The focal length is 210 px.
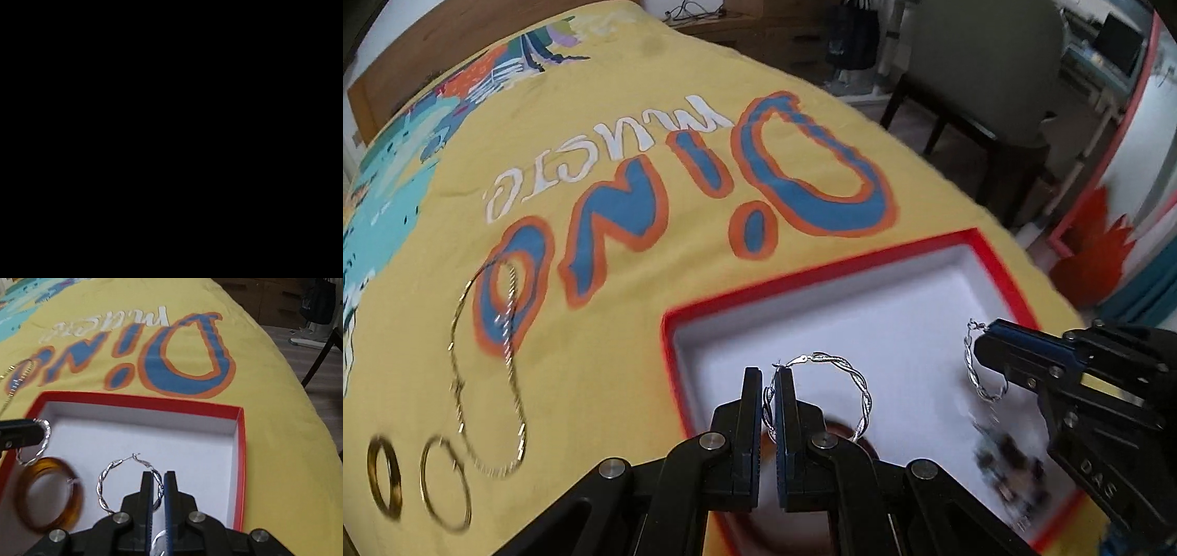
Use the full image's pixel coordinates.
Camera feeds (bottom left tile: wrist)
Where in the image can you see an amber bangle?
(49, 494)

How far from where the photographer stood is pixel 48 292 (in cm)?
69.5

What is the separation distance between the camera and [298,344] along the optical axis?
4.017 ft

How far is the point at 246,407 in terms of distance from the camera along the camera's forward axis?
0.22m

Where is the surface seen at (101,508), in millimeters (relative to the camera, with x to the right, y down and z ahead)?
(-57, 76, 153)

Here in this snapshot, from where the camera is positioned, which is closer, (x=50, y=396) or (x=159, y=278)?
(x=50, y=396)

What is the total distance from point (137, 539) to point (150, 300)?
0.51m

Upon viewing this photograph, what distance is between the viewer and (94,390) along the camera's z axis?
23.3cm

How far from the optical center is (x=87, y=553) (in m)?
0.05

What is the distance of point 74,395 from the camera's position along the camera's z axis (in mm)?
188

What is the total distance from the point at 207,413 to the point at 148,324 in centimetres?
24.9

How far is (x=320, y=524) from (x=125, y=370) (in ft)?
0.90

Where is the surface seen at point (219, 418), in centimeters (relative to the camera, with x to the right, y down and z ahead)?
(4.1, 0.1, 17.3)

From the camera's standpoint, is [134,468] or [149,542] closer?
[149,542]

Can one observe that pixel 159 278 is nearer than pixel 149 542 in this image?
No

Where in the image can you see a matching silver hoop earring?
[108,483]

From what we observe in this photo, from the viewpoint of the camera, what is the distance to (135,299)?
462 millimetres

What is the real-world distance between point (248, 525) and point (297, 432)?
120mm

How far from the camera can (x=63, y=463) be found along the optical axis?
169mm
